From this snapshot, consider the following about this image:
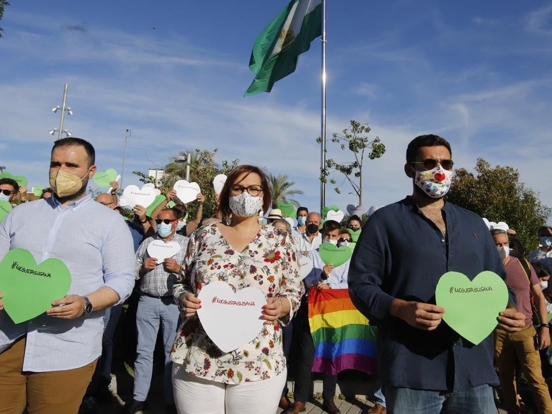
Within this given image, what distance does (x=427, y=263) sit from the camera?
6.72 ft

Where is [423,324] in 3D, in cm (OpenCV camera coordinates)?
(61, 48, 183)

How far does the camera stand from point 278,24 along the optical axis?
14.9 m

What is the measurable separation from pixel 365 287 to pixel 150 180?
927 inches

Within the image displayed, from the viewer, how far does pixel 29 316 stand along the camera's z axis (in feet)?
6.82

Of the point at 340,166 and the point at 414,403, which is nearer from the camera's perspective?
the point at 414,403

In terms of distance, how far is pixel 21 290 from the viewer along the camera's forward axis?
2.09 meters

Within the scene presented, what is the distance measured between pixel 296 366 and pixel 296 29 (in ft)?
38.6

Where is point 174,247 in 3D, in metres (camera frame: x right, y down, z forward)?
(-1.09, 0.43, 4.81)

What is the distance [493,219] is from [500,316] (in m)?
21.9

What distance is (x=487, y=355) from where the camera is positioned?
2083mm

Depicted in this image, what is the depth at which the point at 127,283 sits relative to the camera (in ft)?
8.04

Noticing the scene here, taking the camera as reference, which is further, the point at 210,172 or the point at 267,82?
the point at 210,172

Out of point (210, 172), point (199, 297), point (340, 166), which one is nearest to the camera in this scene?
point (199, 297)

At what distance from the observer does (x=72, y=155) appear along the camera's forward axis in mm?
2440

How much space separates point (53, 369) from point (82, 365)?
5.9 inches

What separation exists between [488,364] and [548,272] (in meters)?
4.68

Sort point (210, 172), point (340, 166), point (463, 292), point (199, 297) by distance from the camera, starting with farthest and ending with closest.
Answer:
point (210, 172)
point (340, 166)
point (199, 297)
point (463, 292)

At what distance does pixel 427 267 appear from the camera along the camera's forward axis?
205 cm

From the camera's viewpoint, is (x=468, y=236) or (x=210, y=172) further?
(x=210, y=172)

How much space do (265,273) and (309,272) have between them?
9.60 ft

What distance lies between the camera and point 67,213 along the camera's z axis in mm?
2411

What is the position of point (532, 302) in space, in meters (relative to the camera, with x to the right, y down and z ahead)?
(2.85, 1.05, 4.89)
